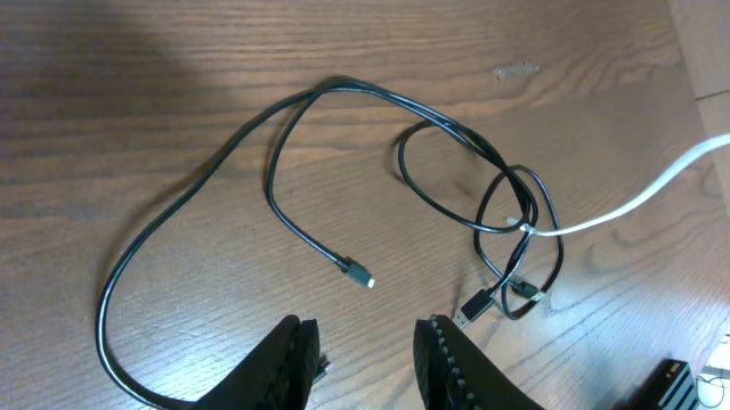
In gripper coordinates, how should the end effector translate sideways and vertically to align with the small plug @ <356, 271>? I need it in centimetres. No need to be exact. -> 1cm left and 9cm down
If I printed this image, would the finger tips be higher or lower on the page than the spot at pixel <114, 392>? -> Higher
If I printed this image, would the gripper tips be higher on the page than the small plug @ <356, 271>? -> Nope
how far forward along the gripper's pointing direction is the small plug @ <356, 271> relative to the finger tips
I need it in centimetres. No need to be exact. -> About 16cm
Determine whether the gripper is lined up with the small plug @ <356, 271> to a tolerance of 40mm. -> Nope
